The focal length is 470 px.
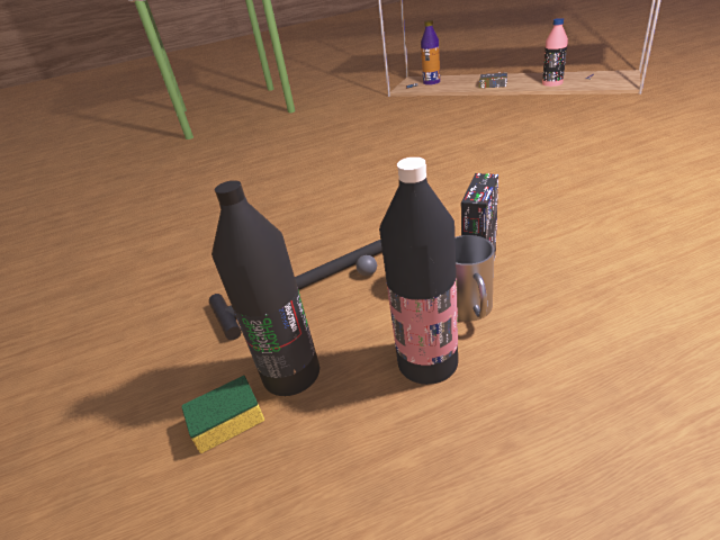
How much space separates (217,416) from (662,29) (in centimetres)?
226.7

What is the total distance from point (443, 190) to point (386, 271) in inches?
22.67

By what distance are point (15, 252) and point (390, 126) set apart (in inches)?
42.47

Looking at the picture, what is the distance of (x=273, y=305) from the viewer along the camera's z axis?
0.578m

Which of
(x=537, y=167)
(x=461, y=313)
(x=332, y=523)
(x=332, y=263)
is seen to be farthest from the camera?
(x=537, y=167)

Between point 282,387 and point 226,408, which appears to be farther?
point 282,387

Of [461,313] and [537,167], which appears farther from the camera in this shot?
[537,167]

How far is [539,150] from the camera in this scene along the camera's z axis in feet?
3.918

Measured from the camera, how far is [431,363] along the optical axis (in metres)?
0.628

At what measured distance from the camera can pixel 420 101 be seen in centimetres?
163.2

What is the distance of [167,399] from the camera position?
0.699m

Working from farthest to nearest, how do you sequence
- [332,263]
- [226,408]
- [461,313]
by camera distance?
1. [332,263]
2. [461,313]
3. [226,408]

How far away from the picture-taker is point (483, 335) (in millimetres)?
712

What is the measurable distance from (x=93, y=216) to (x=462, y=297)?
103.9 cm

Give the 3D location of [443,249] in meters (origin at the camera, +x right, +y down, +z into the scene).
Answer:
(0.094, -0.023, 0.529)

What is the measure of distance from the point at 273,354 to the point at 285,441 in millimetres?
113

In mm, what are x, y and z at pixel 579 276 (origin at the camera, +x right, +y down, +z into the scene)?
(369, 10, 789)

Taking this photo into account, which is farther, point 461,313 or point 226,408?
point 461,313

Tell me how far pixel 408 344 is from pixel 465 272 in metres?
0.146

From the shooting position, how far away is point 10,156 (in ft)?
5.899

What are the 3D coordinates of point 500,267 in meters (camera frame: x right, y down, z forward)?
(0.250, -0.005, 0.839)

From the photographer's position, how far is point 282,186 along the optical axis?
1240mm

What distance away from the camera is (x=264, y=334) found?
60.0 centimetres
